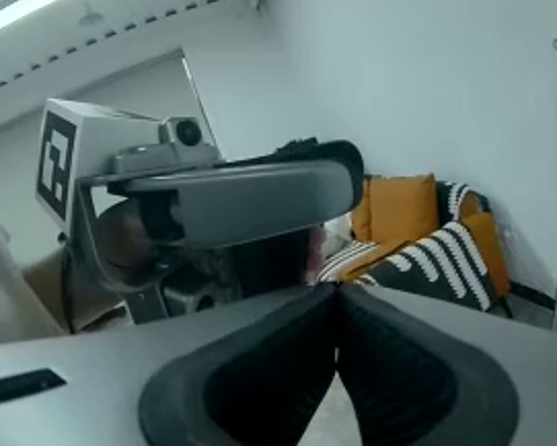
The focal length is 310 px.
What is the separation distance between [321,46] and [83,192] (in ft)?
7.570

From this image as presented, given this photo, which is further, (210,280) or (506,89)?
(506,89)

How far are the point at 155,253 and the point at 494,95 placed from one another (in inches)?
45.19

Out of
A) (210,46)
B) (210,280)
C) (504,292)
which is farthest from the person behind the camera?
(210,46)

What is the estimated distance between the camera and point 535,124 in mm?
746

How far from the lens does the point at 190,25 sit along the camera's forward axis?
3041mm

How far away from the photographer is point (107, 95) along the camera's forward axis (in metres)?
3.285

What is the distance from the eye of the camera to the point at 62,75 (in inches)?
118.21

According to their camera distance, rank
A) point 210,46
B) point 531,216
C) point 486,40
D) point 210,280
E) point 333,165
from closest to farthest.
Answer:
point 333,165, point 210,280, point 486,40, point 531,216, point 210,46

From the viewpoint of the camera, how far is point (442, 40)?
0.935 m

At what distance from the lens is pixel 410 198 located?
1.302 m

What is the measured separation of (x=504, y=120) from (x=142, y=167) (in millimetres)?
1155

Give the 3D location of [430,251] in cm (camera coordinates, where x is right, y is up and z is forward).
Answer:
(53.6, -12.4, 105.0)

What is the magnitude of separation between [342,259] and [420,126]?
0.816 meters

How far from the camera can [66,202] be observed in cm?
15.3

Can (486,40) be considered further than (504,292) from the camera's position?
No

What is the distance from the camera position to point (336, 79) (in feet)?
6.758

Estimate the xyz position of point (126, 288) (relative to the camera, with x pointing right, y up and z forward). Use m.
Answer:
(-0.079, -0.036, 0.164)

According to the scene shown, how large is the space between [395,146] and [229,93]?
2.173 metres

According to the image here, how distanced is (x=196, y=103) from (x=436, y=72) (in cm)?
288.7

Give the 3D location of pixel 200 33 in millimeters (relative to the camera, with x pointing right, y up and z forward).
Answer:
(-970, 2070, 3076)

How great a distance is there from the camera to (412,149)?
1.550 m
